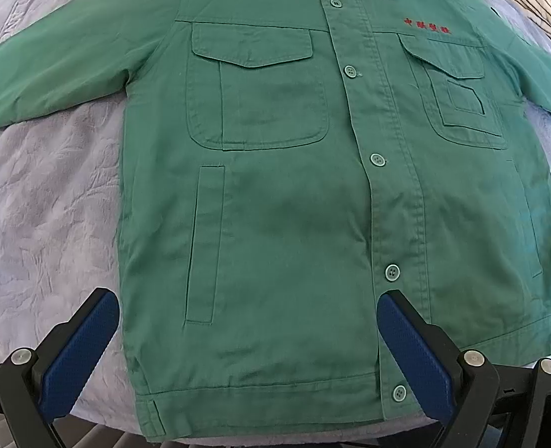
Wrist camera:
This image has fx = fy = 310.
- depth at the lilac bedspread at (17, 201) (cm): 28
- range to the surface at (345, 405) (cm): 24
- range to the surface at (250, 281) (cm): 26
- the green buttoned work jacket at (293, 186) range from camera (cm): 28
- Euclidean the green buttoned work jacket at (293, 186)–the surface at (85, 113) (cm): 25
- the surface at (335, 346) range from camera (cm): 25
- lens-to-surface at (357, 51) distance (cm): 33
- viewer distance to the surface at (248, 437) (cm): 25
